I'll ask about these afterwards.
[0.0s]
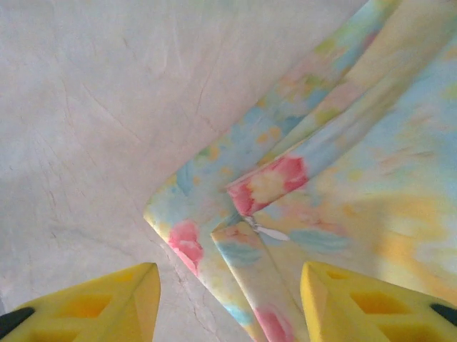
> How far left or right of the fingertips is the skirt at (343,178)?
That's 6.8 cm right.
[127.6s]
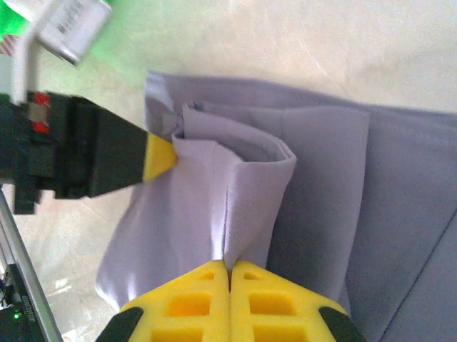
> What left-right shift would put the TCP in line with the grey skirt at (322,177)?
Just about 5.4 cm right.
